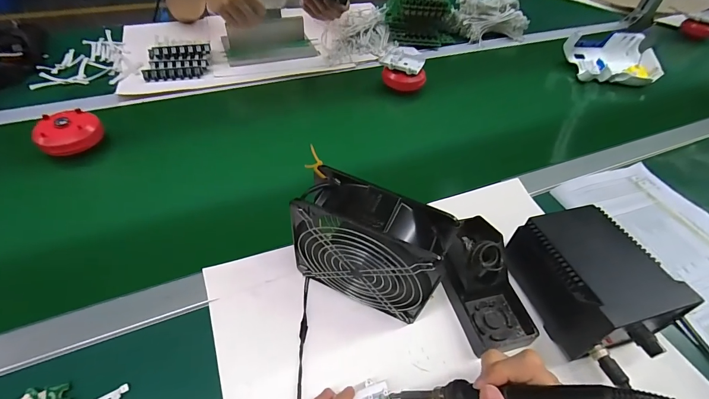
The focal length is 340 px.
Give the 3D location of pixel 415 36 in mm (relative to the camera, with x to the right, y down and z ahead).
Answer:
(150, -402, 830)

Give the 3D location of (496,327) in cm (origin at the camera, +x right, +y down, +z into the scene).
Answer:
(16.3, 14.6, 38.5)

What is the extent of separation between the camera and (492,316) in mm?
392

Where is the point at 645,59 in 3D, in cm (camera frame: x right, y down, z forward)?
(67.0, -32.2, 77.6)

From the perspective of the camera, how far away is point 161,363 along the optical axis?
0.347 metres

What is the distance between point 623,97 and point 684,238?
44.6 cm

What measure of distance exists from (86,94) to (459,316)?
28.90 inches

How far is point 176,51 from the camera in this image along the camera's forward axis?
676 millimetres

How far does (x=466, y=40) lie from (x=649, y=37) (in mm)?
729

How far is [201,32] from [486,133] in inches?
32.40

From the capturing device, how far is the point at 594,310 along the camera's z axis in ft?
1.078

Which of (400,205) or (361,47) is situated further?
(361,47)

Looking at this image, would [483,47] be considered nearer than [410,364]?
No

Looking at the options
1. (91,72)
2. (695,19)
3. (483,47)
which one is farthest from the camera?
(695,19)

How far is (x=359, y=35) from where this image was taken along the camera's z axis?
0.806 metres

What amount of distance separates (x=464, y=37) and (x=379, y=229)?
773mm

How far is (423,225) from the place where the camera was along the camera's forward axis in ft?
1.043

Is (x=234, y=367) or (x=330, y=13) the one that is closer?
(x=234, y=367)

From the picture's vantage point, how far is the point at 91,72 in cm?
65.9

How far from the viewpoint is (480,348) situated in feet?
1.177

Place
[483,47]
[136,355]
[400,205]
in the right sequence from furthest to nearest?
[483,47] → [136,355] → [400,205]

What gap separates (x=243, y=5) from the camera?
0.655m

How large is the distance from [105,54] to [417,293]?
0.798 meters
